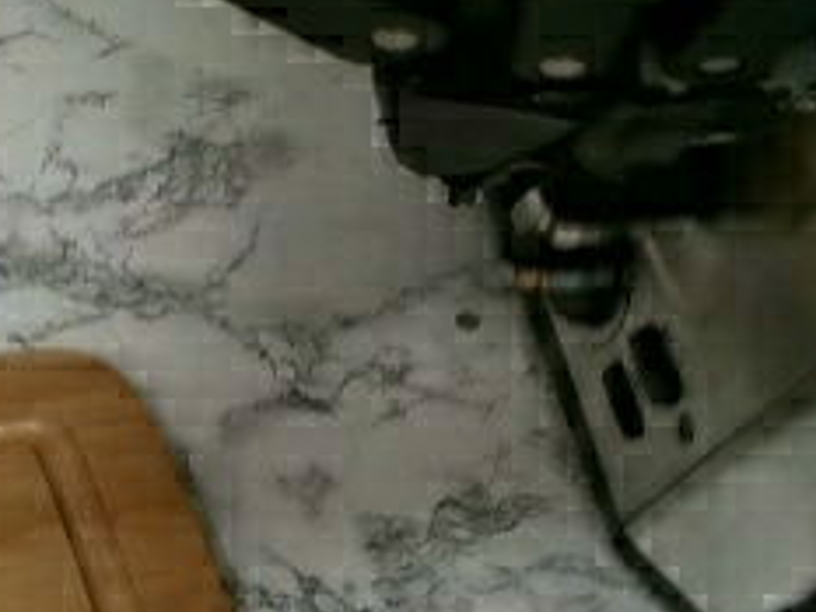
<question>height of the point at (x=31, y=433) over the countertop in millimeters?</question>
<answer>Its height is 18 millimetres.</answer>
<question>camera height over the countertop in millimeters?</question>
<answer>The camera is at 235 millimetres.</answer>
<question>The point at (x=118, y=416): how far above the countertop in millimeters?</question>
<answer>It's 18 millimetres up.</answer>
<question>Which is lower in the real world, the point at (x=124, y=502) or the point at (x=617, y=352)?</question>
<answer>The point at (x=124, y=502) is lower.</answer>
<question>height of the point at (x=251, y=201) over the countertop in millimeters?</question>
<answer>It's 0 millimetres up.</answer>
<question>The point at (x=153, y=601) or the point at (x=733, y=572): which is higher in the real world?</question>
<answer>The point at (x=733, y=572) is higher.</answer>
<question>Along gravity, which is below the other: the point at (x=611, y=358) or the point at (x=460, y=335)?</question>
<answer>It's the point at (x=460, y=335).</answer>
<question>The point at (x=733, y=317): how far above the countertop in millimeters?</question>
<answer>Its height is 86 millimetres.</answer>
